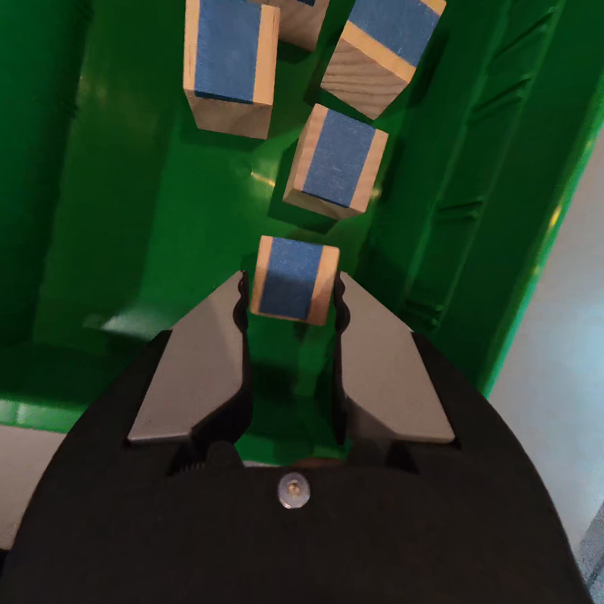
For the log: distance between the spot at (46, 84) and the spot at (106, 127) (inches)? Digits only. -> 1.0
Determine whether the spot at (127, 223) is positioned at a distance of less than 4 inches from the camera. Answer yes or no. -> No
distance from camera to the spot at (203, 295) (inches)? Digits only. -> 6.7
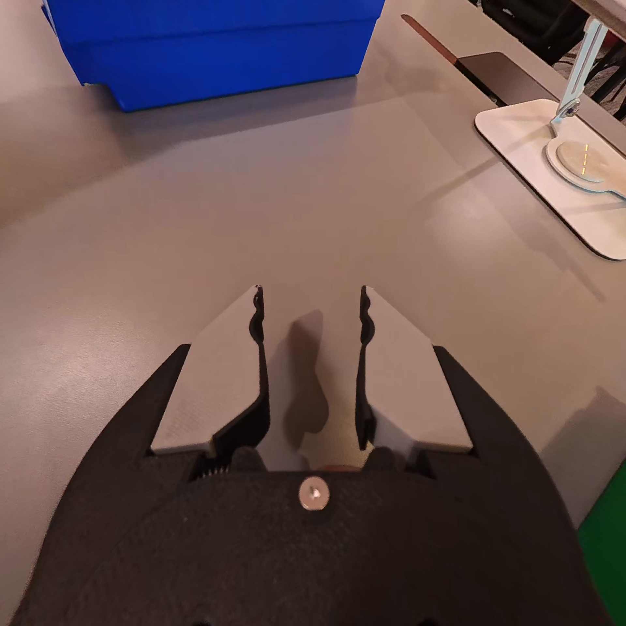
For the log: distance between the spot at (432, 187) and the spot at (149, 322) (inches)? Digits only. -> 10.9
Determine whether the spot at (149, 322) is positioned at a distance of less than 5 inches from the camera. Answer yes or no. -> No
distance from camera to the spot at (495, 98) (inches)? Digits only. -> 14.0
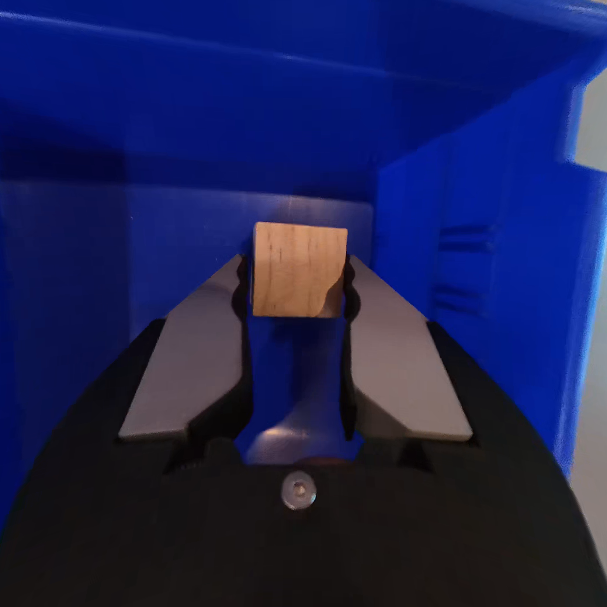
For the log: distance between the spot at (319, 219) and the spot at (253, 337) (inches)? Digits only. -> 3.0
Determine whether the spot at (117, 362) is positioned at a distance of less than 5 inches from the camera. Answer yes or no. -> Yes
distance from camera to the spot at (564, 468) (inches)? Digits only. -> 3.5
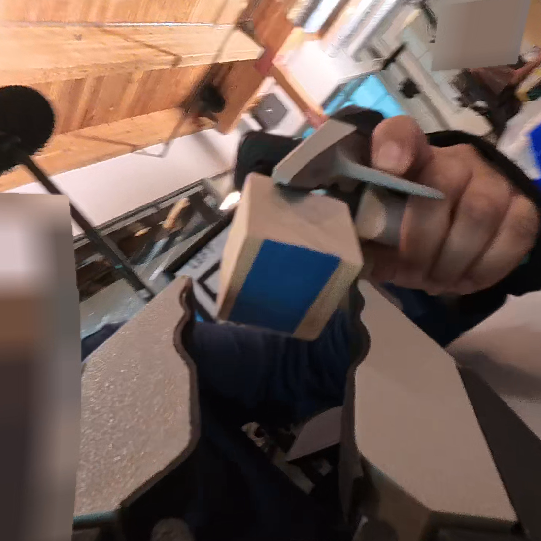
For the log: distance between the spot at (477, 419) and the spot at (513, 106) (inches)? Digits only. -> 148.8
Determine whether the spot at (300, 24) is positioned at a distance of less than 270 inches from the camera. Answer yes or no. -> Yes
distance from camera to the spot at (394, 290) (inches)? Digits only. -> 12.1
